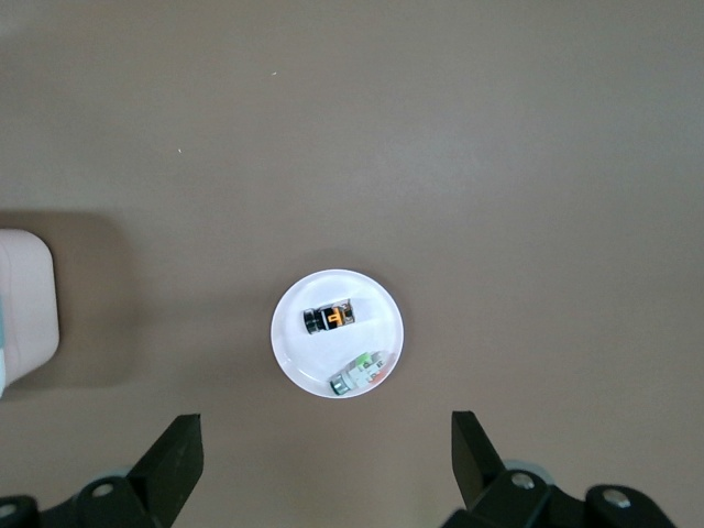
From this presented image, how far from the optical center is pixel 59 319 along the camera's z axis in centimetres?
61.0

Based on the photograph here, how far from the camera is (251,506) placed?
0.641 m

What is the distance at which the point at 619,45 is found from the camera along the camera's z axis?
564mm

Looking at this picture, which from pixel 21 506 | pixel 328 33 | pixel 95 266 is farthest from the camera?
pixel 95 266

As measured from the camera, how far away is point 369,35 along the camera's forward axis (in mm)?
565

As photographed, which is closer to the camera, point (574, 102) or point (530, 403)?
point (574, 102)

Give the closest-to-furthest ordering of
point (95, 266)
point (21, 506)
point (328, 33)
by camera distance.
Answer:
point (21, 506), point (328, 33), point (95, 266)

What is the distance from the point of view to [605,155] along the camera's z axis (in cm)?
58.0

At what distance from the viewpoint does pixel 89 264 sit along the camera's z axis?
601 millimetres

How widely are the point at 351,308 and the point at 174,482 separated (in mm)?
465

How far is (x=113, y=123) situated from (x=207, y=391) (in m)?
0.399

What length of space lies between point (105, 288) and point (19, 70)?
0.315m

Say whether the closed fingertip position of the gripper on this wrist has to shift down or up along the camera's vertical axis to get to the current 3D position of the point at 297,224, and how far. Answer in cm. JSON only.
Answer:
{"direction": "up", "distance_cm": 11.7}

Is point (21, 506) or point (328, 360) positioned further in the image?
point (328, 360)

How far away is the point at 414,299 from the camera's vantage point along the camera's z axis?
605mm

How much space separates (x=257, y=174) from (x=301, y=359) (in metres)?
0.268

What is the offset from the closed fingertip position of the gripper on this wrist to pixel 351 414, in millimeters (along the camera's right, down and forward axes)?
(6, 158, 460)

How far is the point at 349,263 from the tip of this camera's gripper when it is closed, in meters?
0.441

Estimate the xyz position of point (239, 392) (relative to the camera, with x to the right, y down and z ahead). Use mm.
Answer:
(-169, 185, 622)

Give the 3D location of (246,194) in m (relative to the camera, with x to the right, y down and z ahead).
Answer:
(-0.149, -0.099, 0.591)

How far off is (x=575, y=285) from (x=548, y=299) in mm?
43

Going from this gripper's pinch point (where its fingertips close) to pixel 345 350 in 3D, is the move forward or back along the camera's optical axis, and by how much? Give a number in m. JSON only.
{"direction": "forward", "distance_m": 0.449}

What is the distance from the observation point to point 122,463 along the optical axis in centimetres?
63.4

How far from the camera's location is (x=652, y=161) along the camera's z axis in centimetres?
58.0

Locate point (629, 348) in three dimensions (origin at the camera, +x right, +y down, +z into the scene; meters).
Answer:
(0.398, 0.119, 0.610)

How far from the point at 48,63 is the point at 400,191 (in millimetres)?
510
